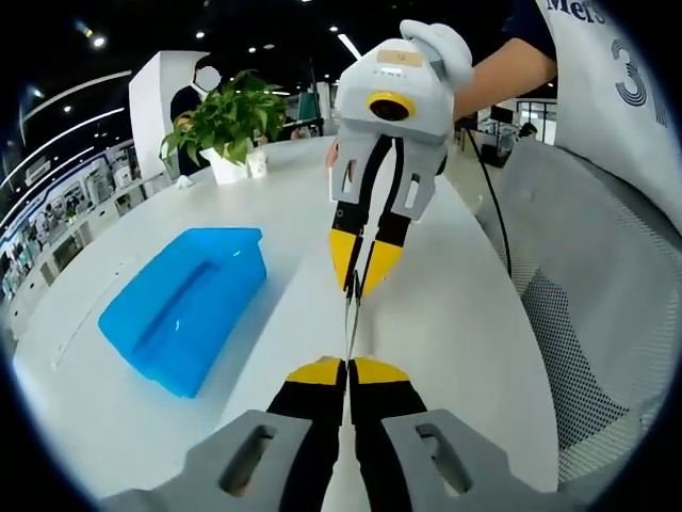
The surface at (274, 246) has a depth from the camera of 11.0 inches.
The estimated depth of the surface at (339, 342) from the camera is 6.4 inches.
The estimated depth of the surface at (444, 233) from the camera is 11.1 inches.
